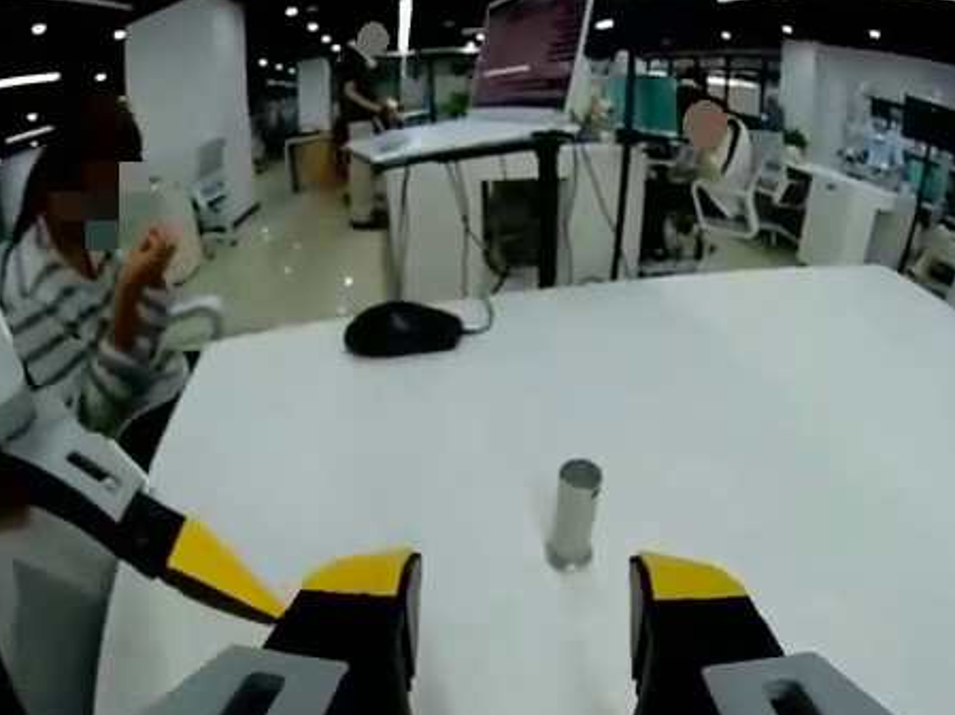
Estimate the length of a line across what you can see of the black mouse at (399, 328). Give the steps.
Real span ≈ 10.7 cm
Endpoints: (345, 328), (462, 328)
Span in the image = 462 - 345 = 117 px
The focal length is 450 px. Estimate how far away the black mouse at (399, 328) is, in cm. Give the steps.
Distance = focal length · real span / span in the image = 450 · 10.7 / 117 = 41.2 cm
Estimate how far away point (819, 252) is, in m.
2.677
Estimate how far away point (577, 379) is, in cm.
36.3
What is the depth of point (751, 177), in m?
1.818
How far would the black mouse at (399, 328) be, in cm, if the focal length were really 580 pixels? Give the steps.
Distance = focal length · real span / span in the image = 580 · 10.7 / 117 = 53.0 cm
